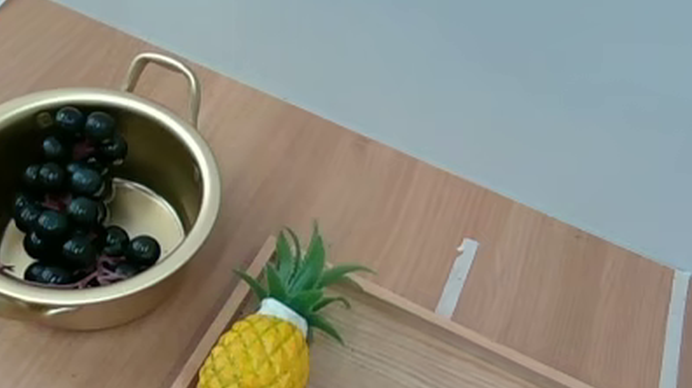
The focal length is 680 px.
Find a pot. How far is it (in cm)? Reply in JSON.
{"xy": [166, 180], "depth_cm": 46.7}
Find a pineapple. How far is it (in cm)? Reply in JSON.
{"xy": [256, 371], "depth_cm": 35.6}
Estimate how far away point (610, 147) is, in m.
0.47
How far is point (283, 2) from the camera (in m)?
0.49
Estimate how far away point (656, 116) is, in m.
0.44
